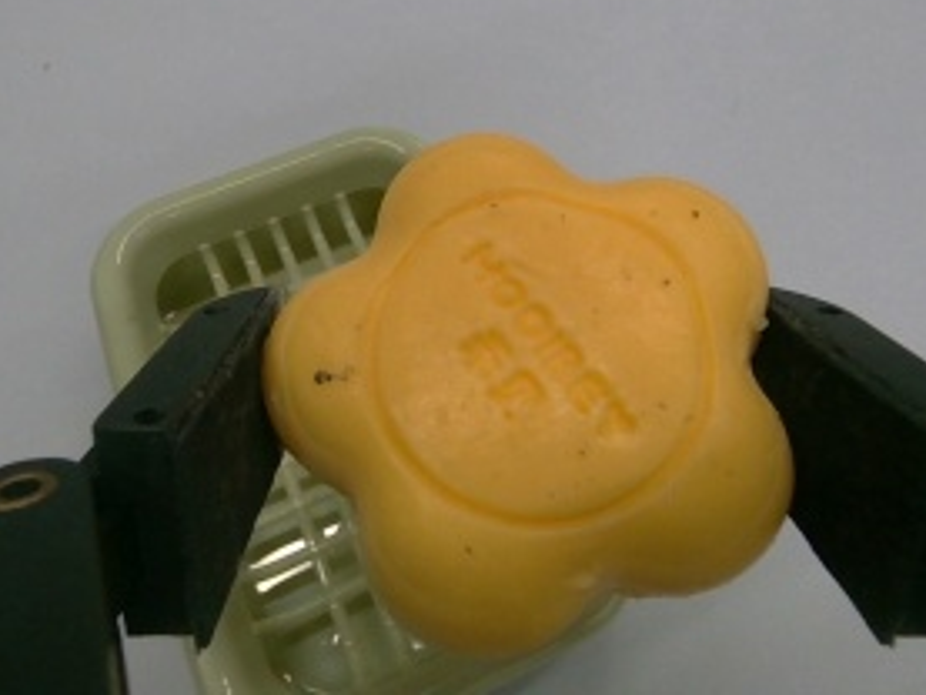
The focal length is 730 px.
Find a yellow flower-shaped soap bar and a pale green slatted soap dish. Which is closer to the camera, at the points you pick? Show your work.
Yellow flower-shaped soap bar: at (516, 392), depth ≈ 7.2 cm
Pale green slatted soap dish: at (259, 228), depth ≈ 17.4 cm
Compare the depths: 7.2 < 17.4
Answer: yellow flower-shaped soap bar
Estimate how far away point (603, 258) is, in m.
0.08
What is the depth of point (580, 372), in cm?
7.2
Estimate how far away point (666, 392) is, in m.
0.07
